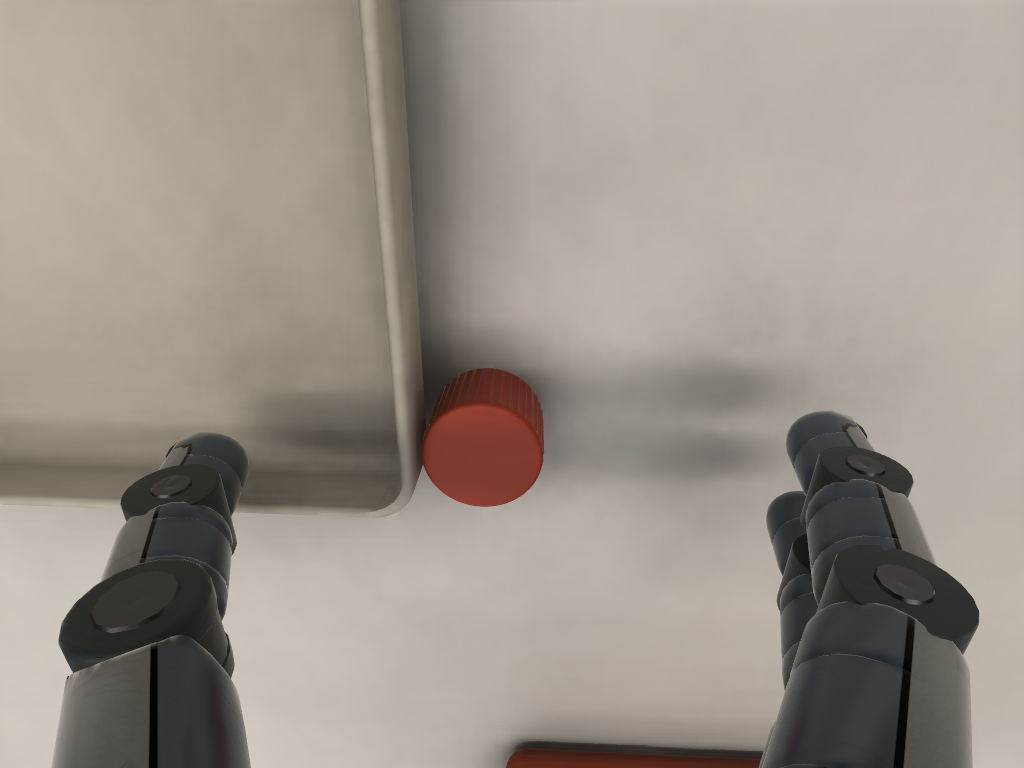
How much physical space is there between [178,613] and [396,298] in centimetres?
6.1

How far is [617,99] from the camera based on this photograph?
110 millimetres

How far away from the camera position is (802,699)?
0.180 ft

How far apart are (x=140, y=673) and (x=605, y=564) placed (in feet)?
0.401

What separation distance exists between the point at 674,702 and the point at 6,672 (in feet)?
0.762

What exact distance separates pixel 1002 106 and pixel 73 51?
0.593 ft

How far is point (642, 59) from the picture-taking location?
10.7 centimetres

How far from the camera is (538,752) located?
19.2 cm

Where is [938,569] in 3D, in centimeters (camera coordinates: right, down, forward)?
(5.3, 2.3, 6.8)

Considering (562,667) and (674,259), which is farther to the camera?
(562,667)

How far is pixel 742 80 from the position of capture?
108 mm

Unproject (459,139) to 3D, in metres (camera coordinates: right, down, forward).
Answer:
(-0.011, -0.051, 0.114)

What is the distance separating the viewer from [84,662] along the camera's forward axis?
65 mm

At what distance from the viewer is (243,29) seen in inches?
4.02

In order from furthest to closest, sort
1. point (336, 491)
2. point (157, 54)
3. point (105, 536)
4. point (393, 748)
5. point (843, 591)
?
point (393, 748) → point (105, 536) → point (336, 491) → point (157, 54) → point (843, 591)

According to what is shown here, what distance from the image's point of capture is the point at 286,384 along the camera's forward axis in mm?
133

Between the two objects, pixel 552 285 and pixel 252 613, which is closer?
pixel 552 285

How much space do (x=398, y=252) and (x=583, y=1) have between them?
5.9cm

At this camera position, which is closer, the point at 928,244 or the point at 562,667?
the point at 928,244

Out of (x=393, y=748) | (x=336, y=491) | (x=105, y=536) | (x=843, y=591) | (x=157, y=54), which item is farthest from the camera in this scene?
(x=393, y=748)

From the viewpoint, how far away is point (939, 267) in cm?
12.1

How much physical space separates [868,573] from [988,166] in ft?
0.321

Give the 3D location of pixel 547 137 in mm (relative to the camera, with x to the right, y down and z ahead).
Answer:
(7, -51, 113)
